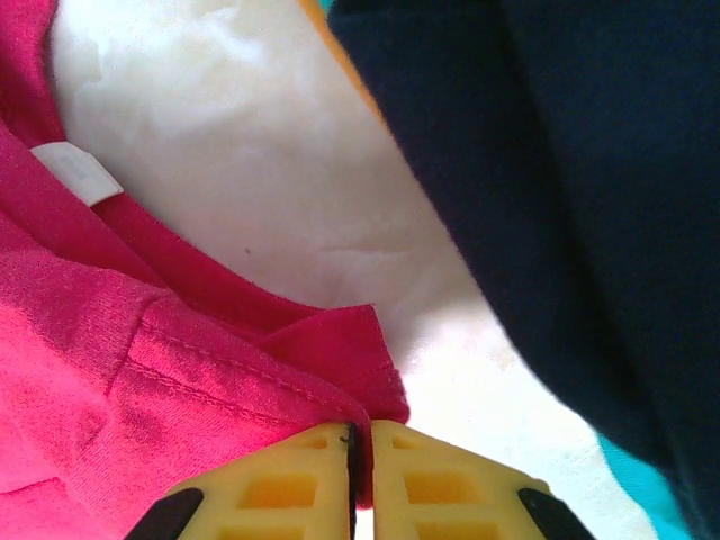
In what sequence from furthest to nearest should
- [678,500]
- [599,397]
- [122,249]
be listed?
[122,249] → [678,500] → [599,397]

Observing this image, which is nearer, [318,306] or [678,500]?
[678,500]

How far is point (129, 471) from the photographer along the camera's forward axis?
97 millimetres

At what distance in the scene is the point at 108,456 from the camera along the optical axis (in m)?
0.097

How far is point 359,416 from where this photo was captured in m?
0.090

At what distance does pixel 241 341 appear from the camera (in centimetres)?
9.8

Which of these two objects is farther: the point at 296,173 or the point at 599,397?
the point at 296,173

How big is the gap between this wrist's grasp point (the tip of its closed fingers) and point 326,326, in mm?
29

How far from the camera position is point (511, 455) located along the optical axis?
0.407ft

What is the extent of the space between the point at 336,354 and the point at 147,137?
0.259ft

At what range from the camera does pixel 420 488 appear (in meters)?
0.071

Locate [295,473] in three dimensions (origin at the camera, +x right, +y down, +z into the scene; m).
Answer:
(-0.010, 0.032, 0.070)

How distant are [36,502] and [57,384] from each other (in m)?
0.074

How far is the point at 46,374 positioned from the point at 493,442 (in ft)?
0.372

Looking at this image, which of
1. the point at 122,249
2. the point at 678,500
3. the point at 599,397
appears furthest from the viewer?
the point at 122,249

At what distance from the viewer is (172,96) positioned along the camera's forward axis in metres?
0.117

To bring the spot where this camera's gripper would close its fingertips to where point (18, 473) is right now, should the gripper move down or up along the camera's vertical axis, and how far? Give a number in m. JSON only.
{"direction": "down", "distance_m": 0.025}

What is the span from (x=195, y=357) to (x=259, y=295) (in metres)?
0.032

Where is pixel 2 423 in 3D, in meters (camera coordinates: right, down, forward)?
(-0.102, 0.043, 0.125)

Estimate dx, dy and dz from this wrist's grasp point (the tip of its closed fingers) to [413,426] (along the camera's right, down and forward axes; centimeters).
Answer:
(1.5, 0.9, 3.4)

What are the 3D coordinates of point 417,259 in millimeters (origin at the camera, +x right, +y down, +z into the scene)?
(15, -4, 115)

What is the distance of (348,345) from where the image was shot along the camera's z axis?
0.108 m

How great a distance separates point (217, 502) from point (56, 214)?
0.086 metres

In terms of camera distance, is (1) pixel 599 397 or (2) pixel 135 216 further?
(2) pixel 135 216

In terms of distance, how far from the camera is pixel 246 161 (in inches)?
4.62

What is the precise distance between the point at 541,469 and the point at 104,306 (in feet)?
0.394

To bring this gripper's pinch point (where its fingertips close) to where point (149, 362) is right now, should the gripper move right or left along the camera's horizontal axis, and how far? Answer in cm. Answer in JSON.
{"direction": "left", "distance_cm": 4.4}
